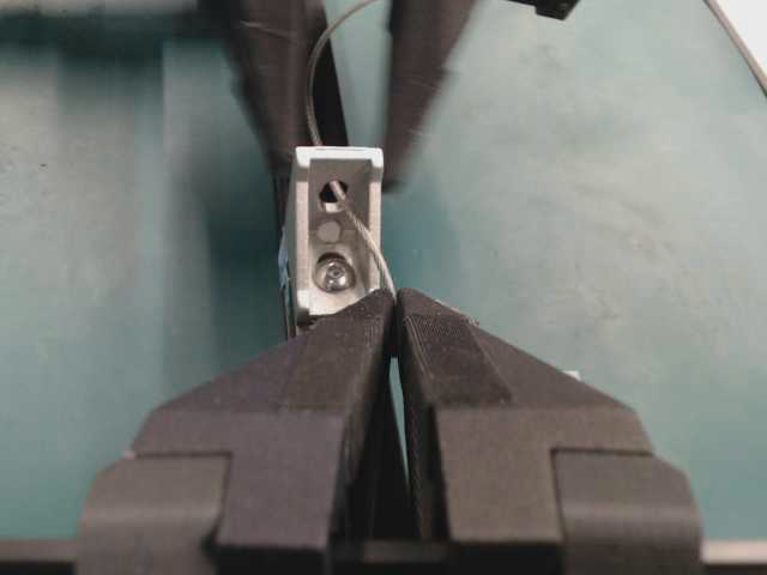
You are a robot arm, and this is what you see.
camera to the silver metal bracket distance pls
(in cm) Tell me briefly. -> Looks like 17.1 centimeters.
